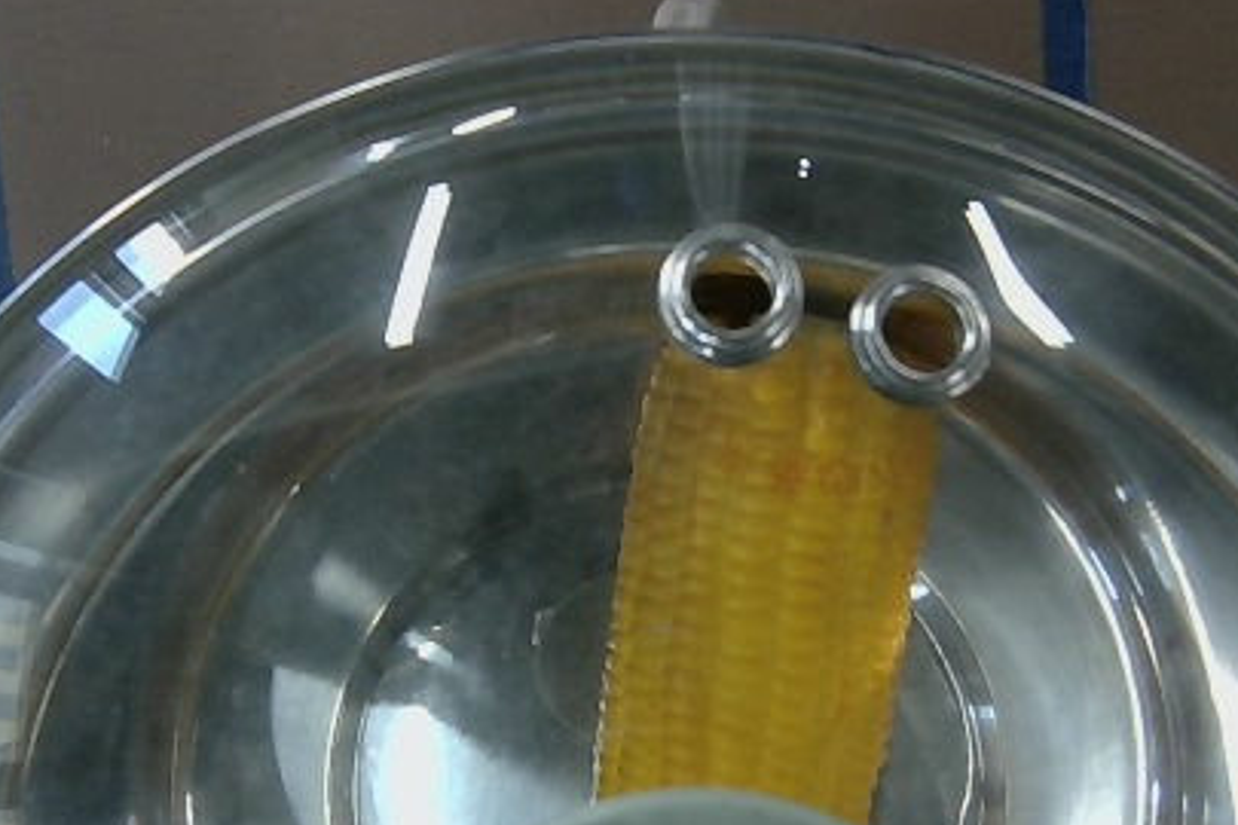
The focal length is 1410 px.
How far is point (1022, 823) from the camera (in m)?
0.28
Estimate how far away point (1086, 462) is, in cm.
22.3
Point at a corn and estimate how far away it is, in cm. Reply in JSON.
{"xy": [781, 484], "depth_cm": 22.3}
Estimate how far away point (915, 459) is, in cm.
22.9
